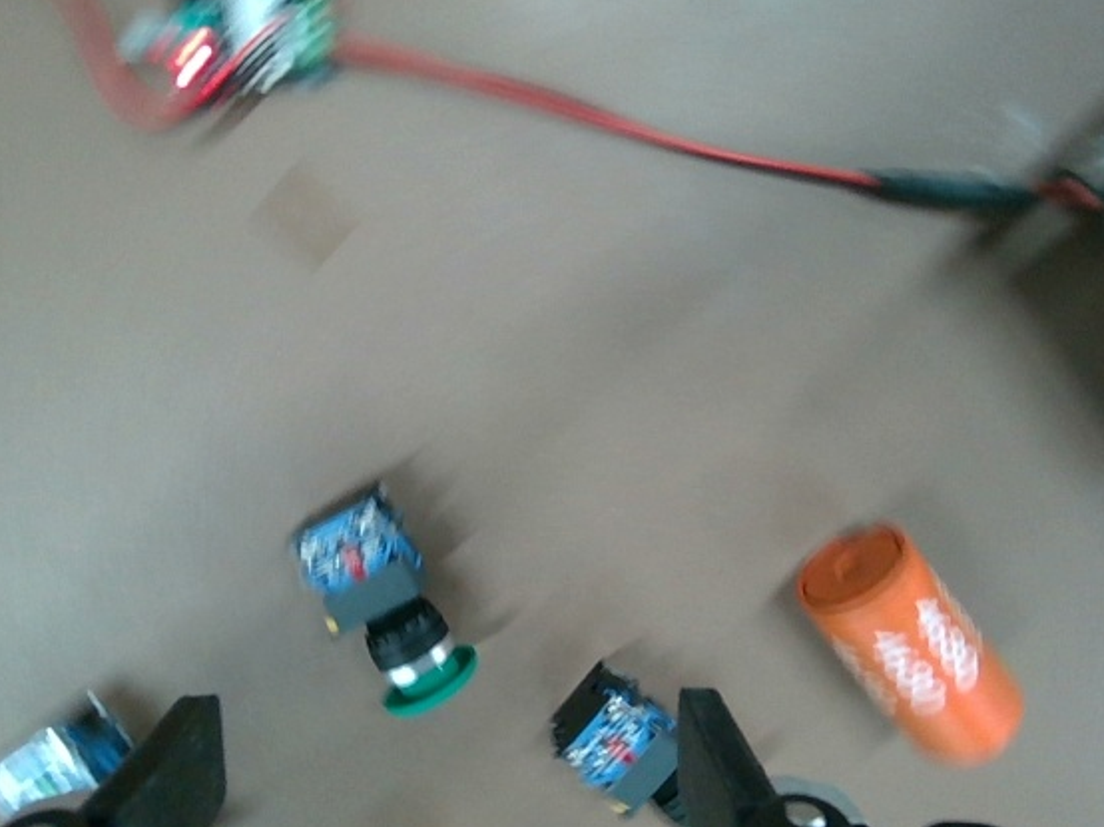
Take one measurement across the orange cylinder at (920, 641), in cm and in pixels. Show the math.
Actual size ≈ 4.5 cm
Endpoints: (863, 686), (963, 610)
Size in pixels = √((963 − 863)² + (686 − 610)²) = 126 px
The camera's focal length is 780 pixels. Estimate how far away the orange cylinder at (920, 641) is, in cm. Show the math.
Distance = focal length × actual size / size in pixels = 780 × 4.5 / 126 = 27.9 cm
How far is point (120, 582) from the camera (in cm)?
29.2
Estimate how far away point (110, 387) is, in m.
0.28
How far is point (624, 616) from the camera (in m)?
0.30
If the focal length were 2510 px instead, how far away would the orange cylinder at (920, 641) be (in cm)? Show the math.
Distance = focal length × actual size / size in pixels = 2510 × 4.5 / 126 = 89.6 cm
